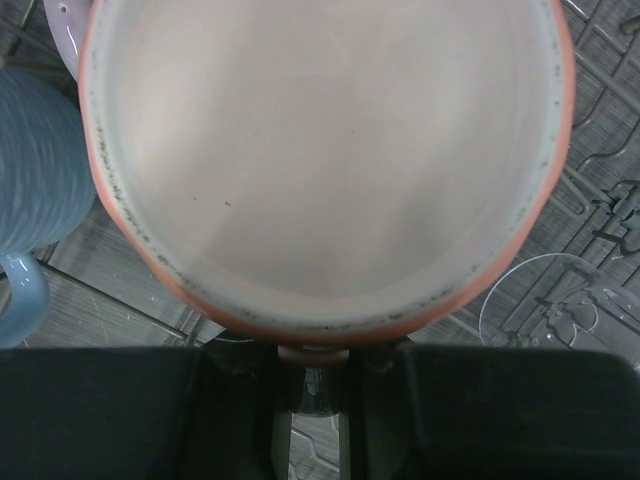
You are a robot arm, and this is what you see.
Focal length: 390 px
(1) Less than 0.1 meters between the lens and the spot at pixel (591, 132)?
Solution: No.
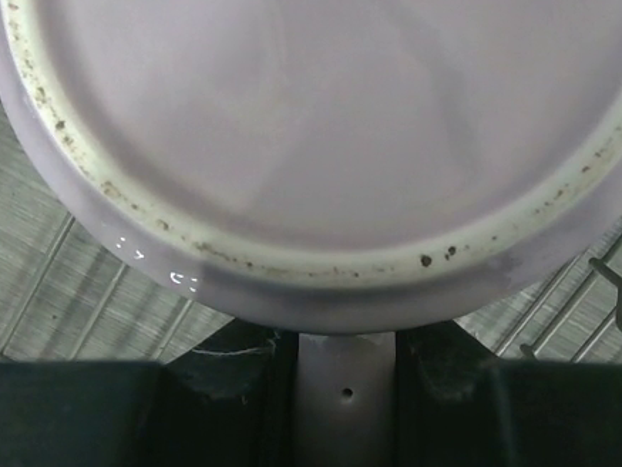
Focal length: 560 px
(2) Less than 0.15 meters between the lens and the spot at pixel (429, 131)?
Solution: Yes.
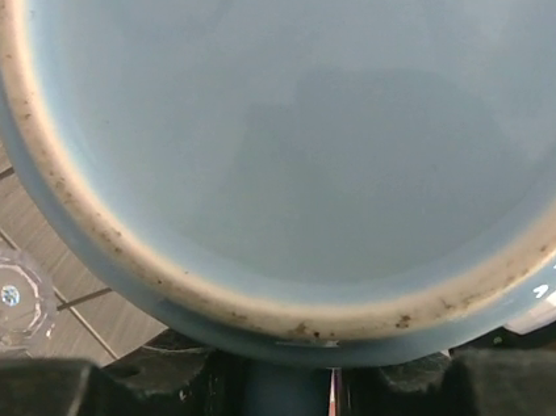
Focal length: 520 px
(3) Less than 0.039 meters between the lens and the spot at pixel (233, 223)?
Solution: No.
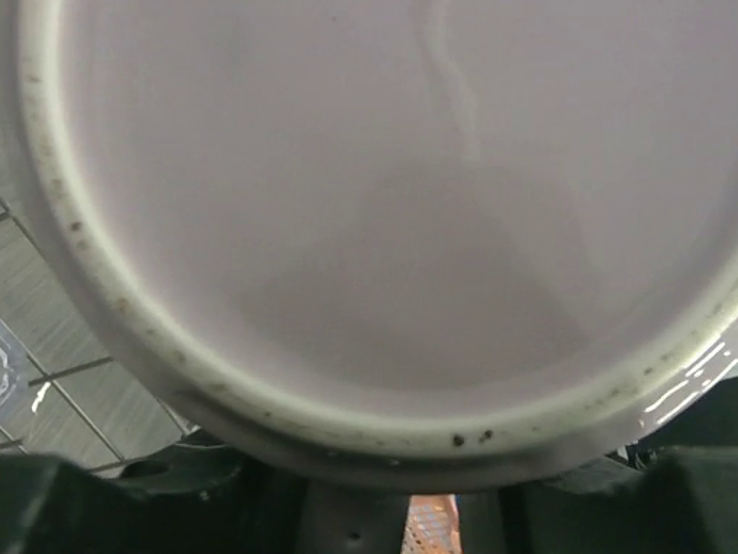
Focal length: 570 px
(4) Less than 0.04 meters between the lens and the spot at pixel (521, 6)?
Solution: No.
